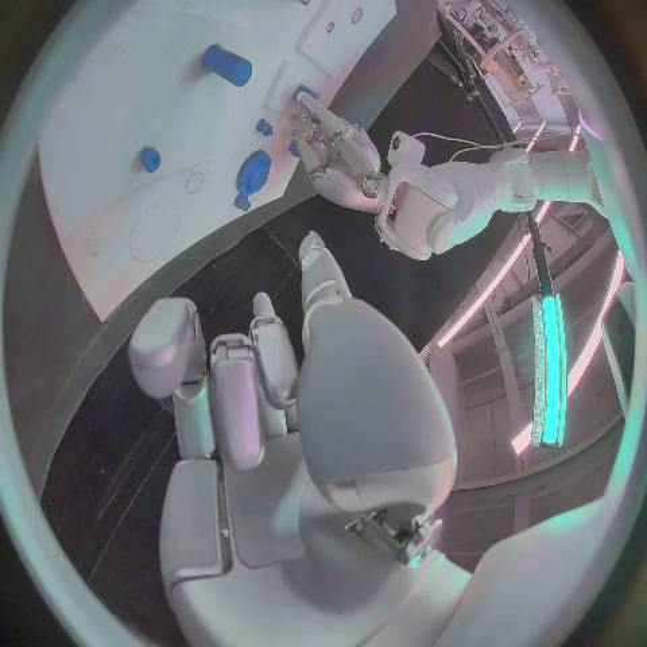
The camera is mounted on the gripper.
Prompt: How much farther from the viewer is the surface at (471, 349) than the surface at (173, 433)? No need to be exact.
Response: Close to 194 centimetres.

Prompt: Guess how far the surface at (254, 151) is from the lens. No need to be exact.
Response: 20 centimetres.

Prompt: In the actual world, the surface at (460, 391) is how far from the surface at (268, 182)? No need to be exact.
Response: I get 326 centimetres.

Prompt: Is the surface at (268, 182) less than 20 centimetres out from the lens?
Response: No.

